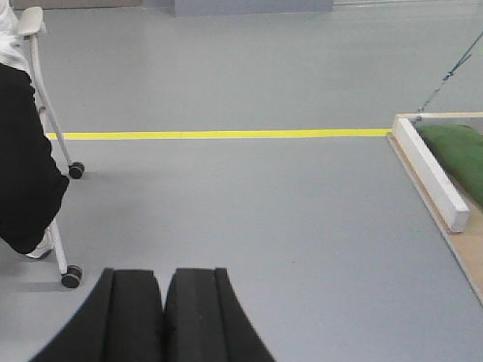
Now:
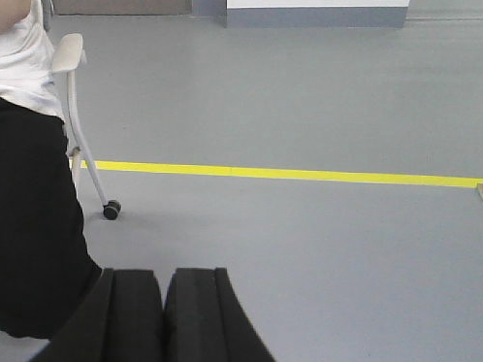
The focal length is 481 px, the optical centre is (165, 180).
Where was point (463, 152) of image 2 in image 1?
[377, 109]
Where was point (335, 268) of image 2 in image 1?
[267, 202]
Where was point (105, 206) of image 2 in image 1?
[70, 166]
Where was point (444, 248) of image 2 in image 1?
[356, 182]
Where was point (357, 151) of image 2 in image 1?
[289, 113]
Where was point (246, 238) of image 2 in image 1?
[194, 185]
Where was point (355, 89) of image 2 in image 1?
[289, 64]
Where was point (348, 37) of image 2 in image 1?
[284, 21]
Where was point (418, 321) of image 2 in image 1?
[332, 235]
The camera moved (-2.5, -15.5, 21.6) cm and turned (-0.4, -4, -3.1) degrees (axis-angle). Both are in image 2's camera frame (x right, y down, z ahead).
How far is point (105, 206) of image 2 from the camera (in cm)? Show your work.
In image 1: (70, 166)
Lens distortion: small
Corrected for the turn = (70, 166) rotated by (0.4, 4, 3.1) degrees = (105, 159)
Disparity in y = 159 − 206 = -47 px
Pixels from centre = 159 − 180 = -21 px
Depth = (focal length × move down − pixels from centre × move ahead) / disparity = (481 × (-15.5) − (-21) × 21.6) / (-47) = (-7455.5 − (-453.6)) / (-47) = -7001.9 / (-47) = 149.0 cm
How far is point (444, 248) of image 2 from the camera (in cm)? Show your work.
In image 1: (356, 182)
Lens distortion: small
Corrected for the turn = (356, 182) rotated by (0.4, 4, 3.1) degrees = (396, 190)
Disparity in y = 190 − 248 = -58 px
Pixels from centre = 190 − 180 = 10 px
Depth = (focal length × move down − pixels from centre × move ahead) / disparity = (481 × (-15.5) − 10 × 21.6) / (-58) = (-7455.5 − 216) / (-58) = -7671.5 / (-58) = 132.3 cm
